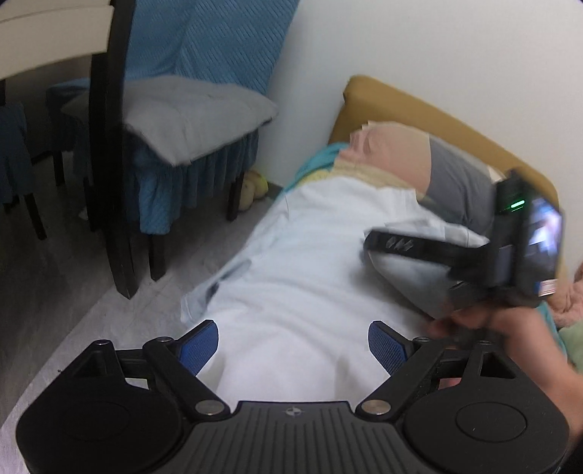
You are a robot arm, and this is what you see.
[request] Need depth of point (376, 330) from the camera.
[a] 25.5 cm [b] 12.5 cm
[reply] b
[request] Is point (535, 209) less than 30 cm from the camera?
[a] No [b] Yes
[reply] b
[request] Roughly how far is point (535, 209) from point (296, 234) in the actual scene?
[a] 13.2 cm [b] 50.1 cm [c] 25.7 cm [d] 97.7 cm
[reply] c
[request] Estimate how far from the lens point (57, 313) is.
[a] 11.5 cm [b] 50.8 cm [c] 24.2 cm
[reply] b
[request] please estimate depth for point (296, 234)
[a] 126.5 cm [b] 33.9 cm [c] 65.5 cm
[reply] b
[request] Need depth of point (510, 365) from the camera.
[a] 14.1 cm [b] 30.4 cm [c] 6.5 cm [d] 65.7 cm
[reply] c
